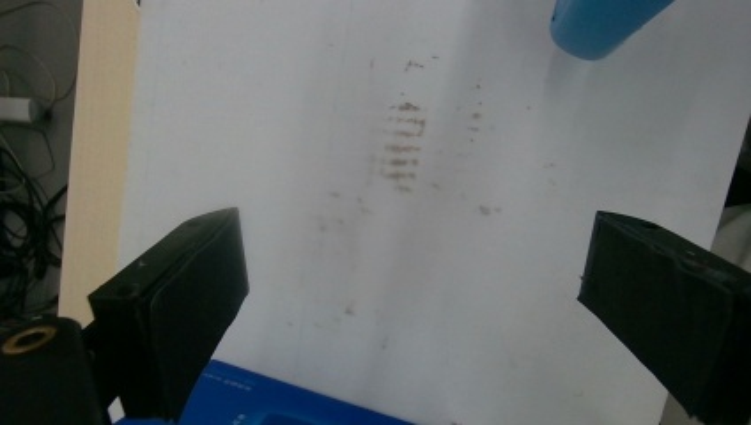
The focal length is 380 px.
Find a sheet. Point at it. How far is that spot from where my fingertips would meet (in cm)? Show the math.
Where the fingertips would meet: pixel (410, 235), depth: about 11.2 cm
Sheet: pixel (443, 220), depth: about 31.5 cm
Forward = object depth - fingertip depth = 31.5 - 11.2 = 20.3 cm
Right of the fingertips: about 4.6 cm
Down from the fingertips: about 0.0 cm
Distance = sqrt(forward^2 + right^2 + down^2) = sqrt(20.3^2 + 4.6^2 + 0.0^2) = 20.8 cm
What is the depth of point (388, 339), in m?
0.331
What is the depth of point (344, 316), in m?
0.338
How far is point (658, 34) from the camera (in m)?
0.275
